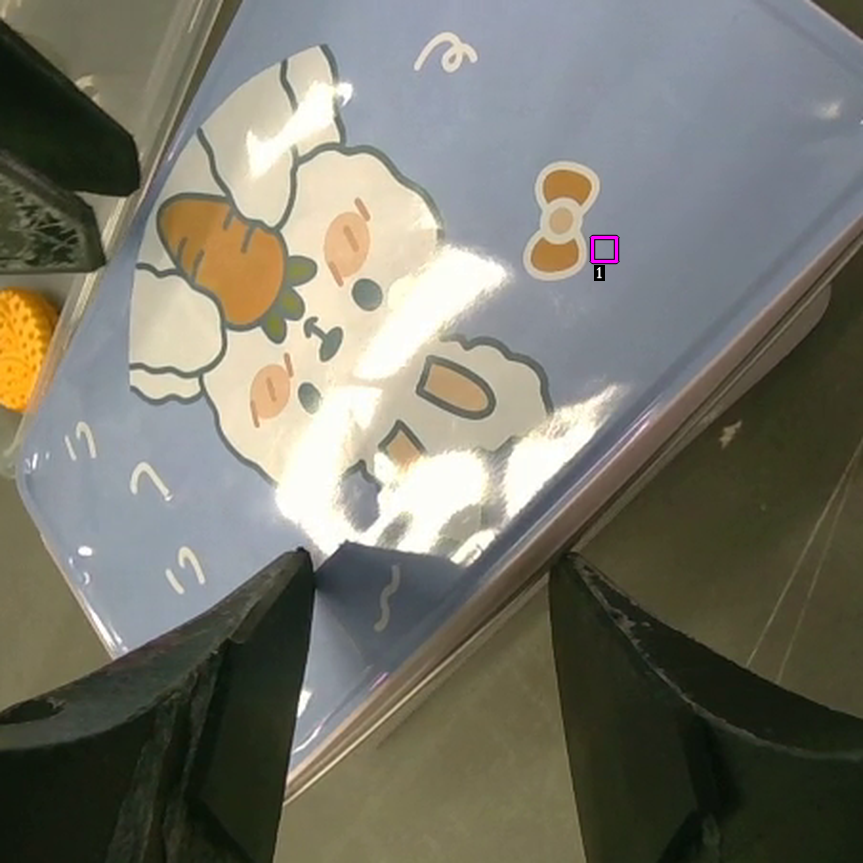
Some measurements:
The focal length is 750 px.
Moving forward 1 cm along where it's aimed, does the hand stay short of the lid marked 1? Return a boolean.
True
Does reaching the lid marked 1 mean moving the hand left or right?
Right
